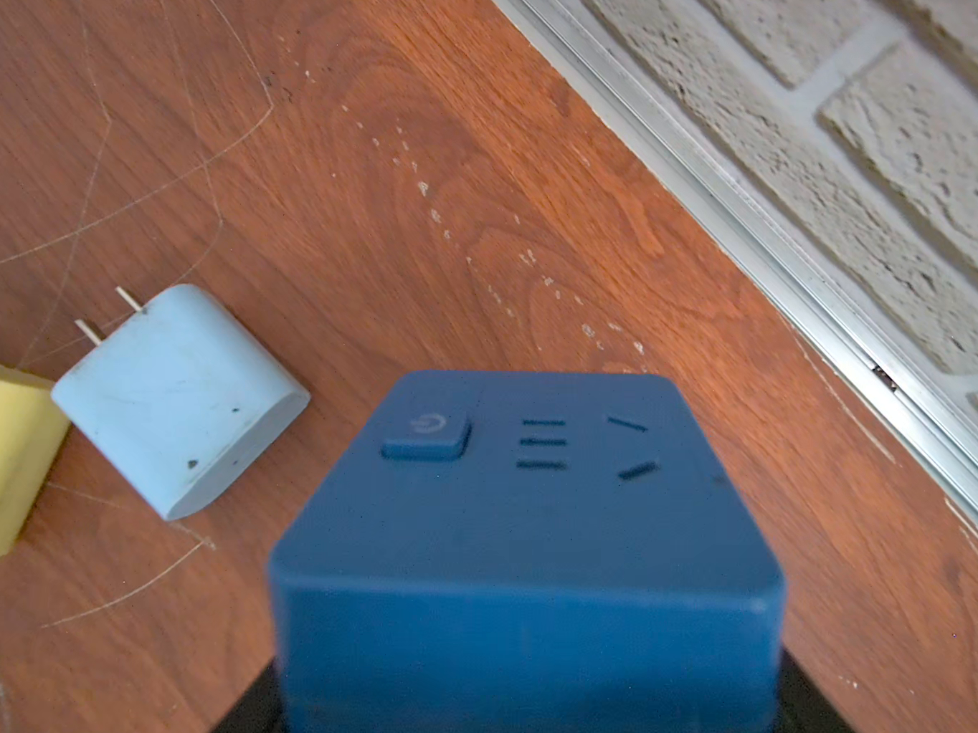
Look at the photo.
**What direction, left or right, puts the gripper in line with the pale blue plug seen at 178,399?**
Pretty sure it's left.

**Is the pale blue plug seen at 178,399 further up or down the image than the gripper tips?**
In the image, the pale blue plug seen at 178,399 appears further up.

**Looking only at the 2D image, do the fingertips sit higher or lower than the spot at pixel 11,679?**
In the 2D image, the fingertips appear higher than the spot at pixel 11,679.

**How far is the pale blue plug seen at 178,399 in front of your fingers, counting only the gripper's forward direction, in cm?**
4.1 cm ahead.

